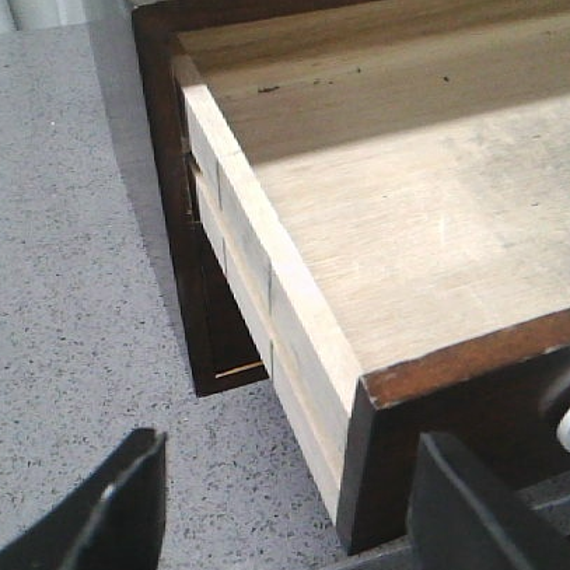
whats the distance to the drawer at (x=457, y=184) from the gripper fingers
21.6 cm
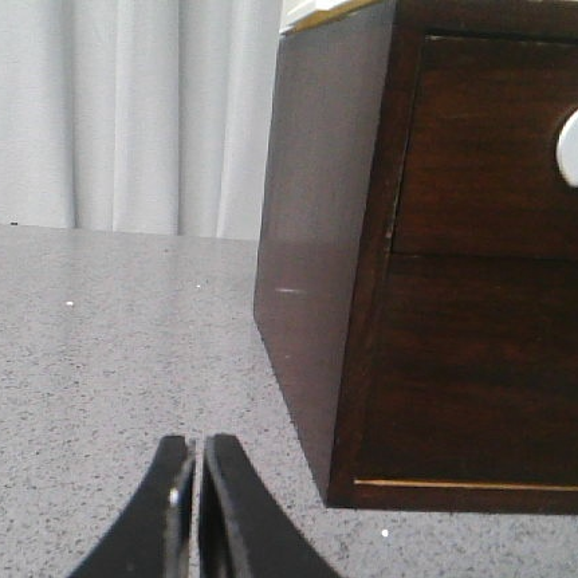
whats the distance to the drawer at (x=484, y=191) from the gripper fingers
19.1 cm
